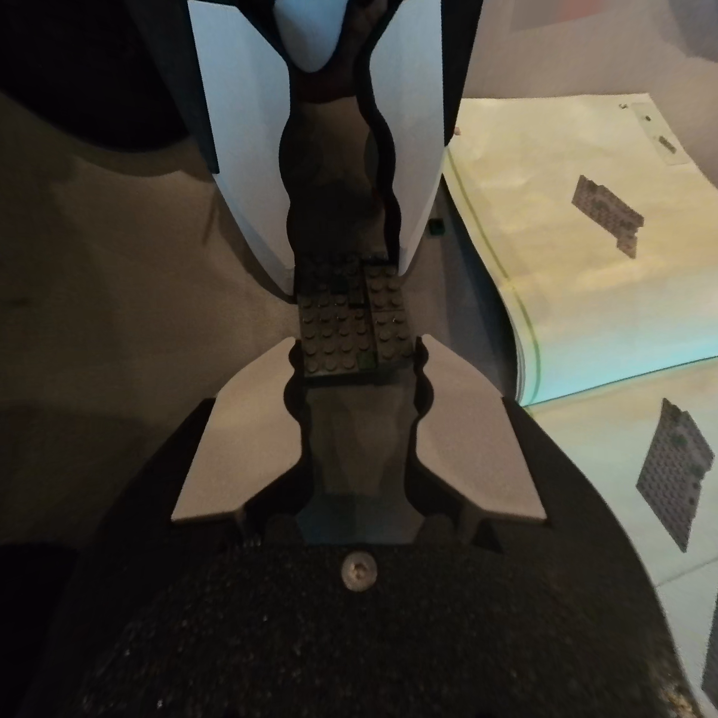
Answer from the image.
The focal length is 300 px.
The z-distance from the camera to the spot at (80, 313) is 14 cm.
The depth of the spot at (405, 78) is 10 cm.
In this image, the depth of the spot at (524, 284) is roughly 15 cm.
